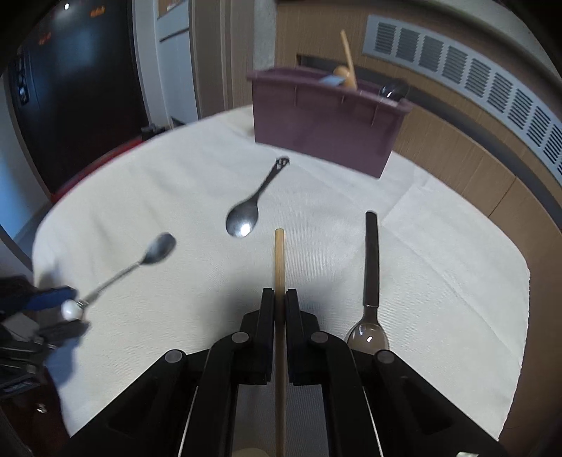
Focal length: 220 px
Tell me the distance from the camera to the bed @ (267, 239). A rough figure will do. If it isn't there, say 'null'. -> null
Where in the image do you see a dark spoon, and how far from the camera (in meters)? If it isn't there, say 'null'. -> (393, 90), 0.20 m
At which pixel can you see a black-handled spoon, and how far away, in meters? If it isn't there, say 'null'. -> (371, 278), 0.16 m
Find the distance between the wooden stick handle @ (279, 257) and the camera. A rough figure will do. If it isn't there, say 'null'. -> Roughly 0.17 m.
